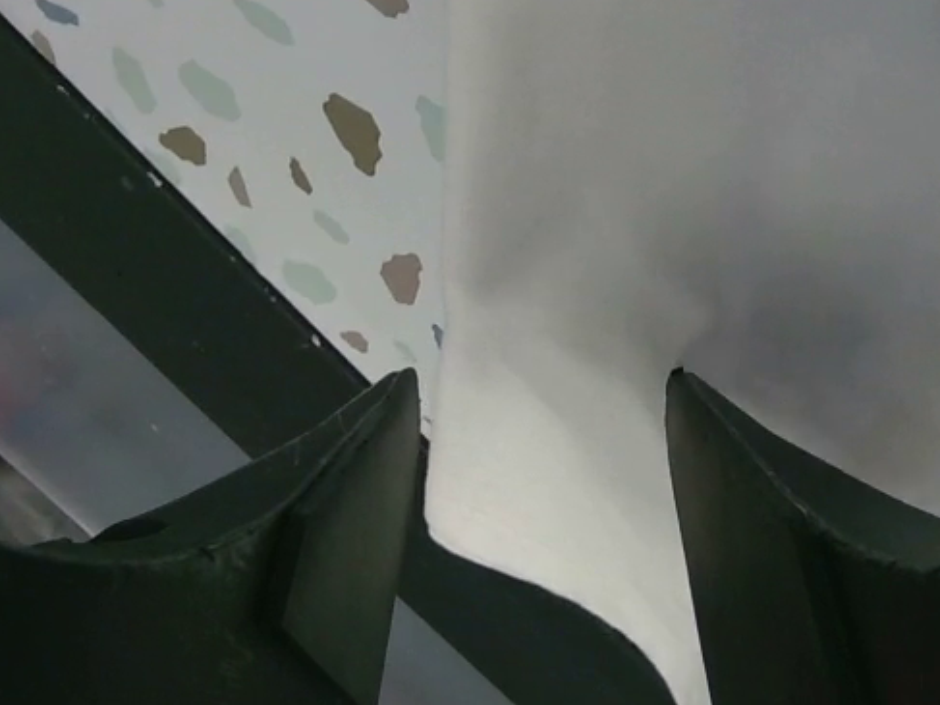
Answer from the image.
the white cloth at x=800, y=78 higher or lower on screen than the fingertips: higher
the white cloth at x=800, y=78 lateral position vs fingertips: 0.039 m to the right
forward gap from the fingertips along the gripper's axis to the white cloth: 0.016 m
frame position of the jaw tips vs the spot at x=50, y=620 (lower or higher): higher
